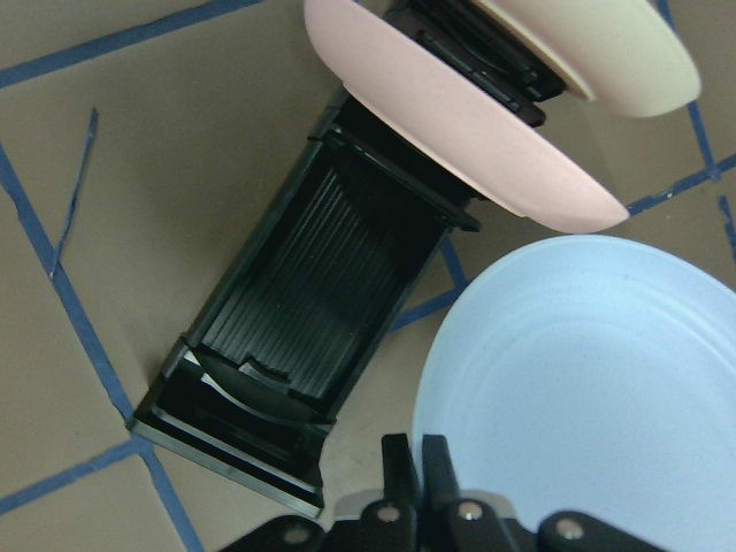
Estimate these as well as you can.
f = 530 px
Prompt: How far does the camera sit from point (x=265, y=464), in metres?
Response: Approximately 0.315 metres

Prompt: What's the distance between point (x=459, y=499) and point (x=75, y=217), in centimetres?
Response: Approximately 29.7 centimetres

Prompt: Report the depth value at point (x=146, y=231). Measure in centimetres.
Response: Approximately 33.3 centimetres

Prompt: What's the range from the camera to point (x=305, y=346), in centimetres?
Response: Approximately 34.3 centimetres

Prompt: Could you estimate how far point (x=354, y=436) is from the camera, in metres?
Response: Approximately 0.376 metres

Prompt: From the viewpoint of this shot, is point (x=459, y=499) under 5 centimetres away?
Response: No

